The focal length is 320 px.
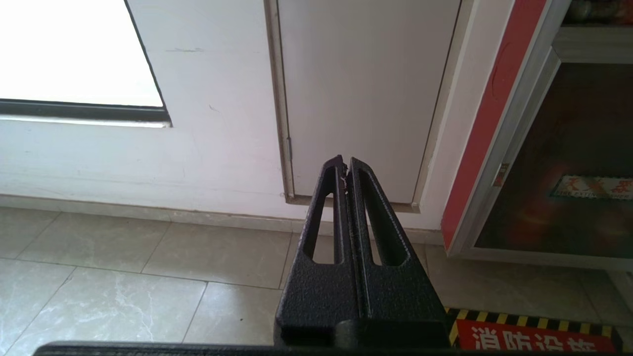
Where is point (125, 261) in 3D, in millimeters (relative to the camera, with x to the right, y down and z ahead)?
(-847, 359, 1410)

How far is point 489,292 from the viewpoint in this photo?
1.252 m

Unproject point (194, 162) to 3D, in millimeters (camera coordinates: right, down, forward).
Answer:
(-504, -73, 1317)

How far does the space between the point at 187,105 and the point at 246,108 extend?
214 mm

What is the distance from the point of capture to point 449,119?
1.043 m

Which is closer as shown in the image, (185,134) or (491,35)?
(491,35)

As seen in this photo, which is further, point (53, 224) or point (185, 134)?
point (53, 224)

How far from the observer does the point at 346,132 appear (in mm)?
1166

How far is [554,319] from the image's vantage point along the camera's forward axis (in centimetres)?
116.8

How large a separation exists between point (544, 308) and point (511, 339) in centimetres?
20.6

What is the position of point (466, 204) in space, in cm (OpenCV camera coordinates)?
(48.7, 7.8, 104.6)

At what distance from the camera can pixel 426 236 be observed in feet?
4.612

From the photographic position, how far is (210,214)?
59.11 inches

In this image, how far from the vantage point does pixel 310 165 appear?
1.287m

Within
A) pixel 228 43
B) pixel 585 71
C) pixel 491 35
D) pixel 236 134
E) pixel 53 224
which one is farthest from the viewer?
pixel 53 224

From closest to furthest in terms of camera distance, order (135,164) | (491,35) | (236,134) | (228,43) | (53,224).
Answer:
1. (491,35)
2. (228,43)
3. (236,134)
4. (135,164)
5. (53,224)

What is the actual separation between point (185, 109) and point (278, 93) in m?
0.350

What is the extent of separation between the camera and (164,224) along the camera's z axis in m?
1.555

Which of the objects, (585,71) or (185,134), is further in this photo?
(185,134)

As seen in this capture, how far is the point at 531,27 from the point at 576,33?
0.284 ft

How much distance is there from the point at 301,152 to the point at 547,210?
2.777 ft

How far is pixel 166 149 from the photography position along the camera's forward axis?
4.230 ft

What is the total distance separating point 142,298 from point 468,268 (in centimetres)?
133.3
